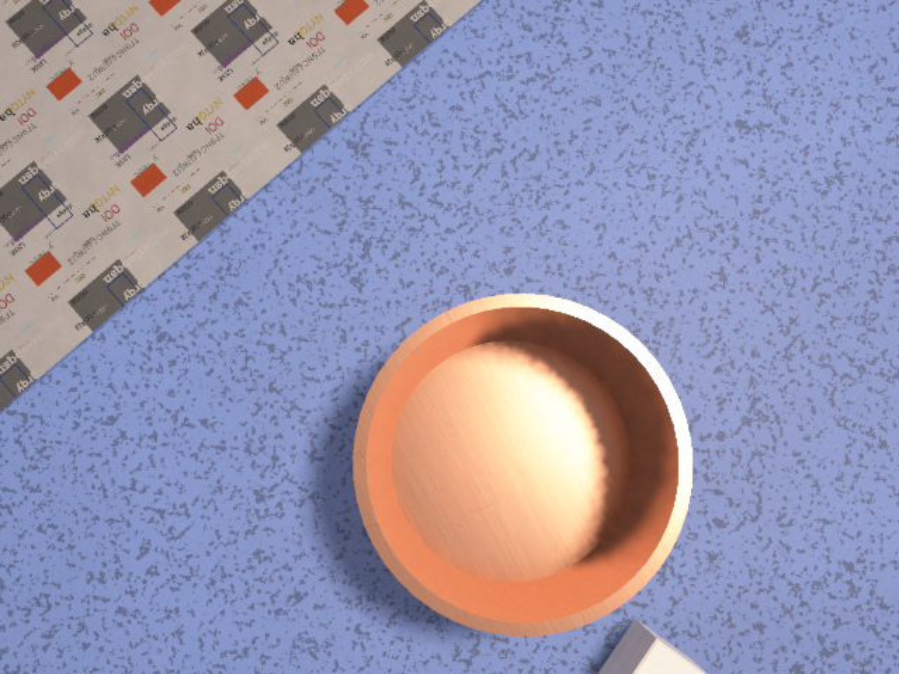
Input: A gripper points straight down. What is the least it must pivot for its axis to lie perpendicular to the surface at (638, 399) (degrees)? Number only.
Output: 87
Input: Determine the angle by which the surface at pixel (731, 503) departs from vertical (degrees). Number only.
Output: 90
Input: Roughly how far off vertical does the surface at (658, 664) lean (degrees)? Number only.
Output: 90
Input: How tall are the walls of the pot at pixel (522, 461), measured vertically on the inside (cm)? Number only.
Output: 6.6
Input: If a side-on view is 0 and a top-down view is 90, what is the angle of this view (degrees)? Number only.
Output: 83
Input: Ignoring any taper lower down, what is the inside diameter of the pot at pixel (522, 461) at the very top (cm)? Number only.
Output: 10.5
